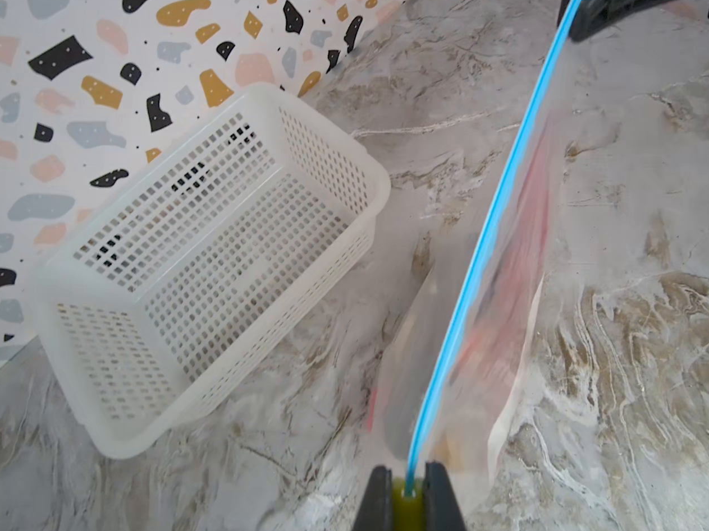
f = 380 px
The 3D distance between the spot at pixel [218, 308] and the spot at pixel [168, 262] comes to 10.1cm.
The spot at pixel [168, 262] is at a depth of 53.6cm.
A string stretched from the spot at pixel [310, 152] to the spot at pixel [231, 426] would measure 31.2cm.
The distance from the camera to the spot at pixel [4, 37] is 42.0cm.
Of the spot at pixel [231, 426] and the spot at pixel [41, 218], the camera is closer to the spot at pixel [231, 426].
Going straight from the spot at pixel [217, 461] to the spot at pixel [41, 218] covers 35.7cm.
